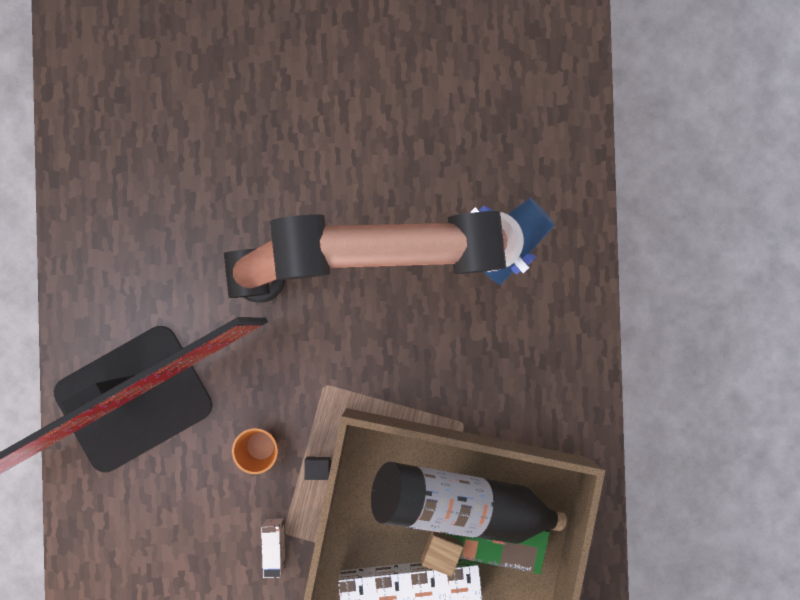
the monitor at pixel (140, 413) depth from viewpoint (cm): 192
lens-to-bottle at pixel (459, 504) distance (cm): 169
closer: the block at pixel (316, 468) or pixel (635, 526): block at pixel (316, 468)
d_depth(pixel (663, 467), pixel (454, 502)) (cm): 102
sensor-to-cup at pixel (254, 451) distance (cm): 193
direct distance the cup at pixel (254, 451)–the block at pixel (316, 468) (cm): 11
pixel (141, 352) range from camera (cm): 192
